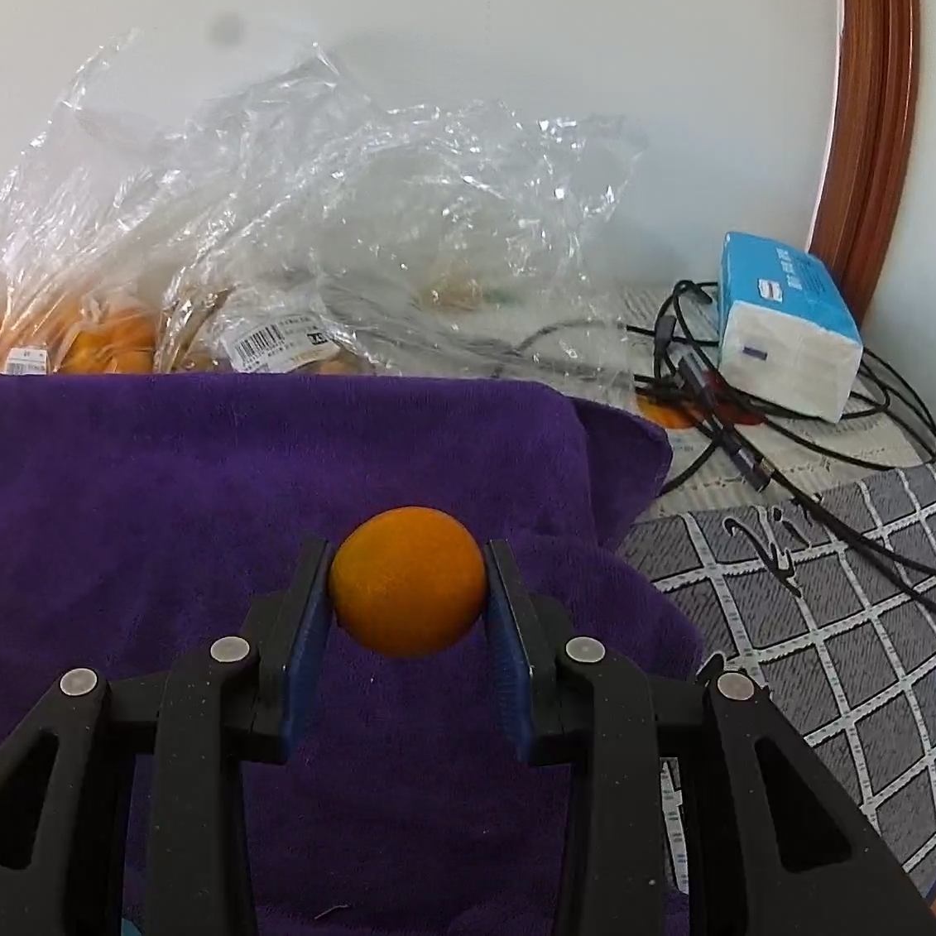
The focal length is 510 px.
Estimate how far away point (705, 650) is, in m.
0.14
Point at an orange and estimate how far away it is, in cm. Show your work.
Position in the image: (408, 575)
Edge pixels: (334, 607), (482, 558)
Size in the image = √((482 - 334)² + (607 - 558)²) = 156 px
Physical size ≈ 3.3 cm
Distance from the camera = focal length · physical size / size in the image = 510 · 3.3 / 156 = 10.8 cm
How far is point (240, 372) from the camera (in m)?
0.24
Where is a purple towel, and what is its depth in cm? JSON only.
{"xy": [105, 523], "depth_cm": 20.0}
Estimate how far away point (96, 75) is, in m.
0.17
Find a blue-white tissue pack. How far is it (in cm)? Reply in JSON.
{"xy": [790, 343], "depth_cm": 22.0}
